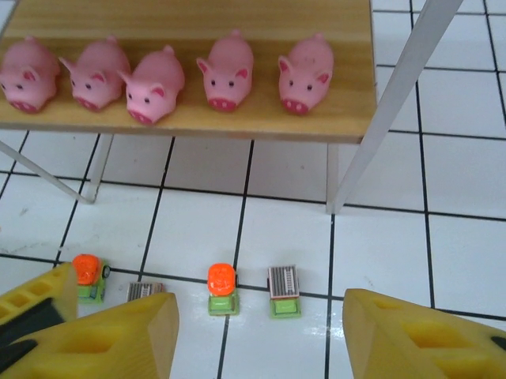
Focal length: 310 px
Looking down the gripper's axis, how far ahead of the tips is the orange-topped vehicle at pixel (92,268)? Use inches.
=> Approx. 6.8 inches.
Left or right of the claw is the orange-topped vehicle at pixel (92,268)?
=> Left.
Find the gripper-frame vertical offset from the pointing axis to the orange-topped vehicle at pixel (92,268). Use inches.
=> Down 5.2 inches.
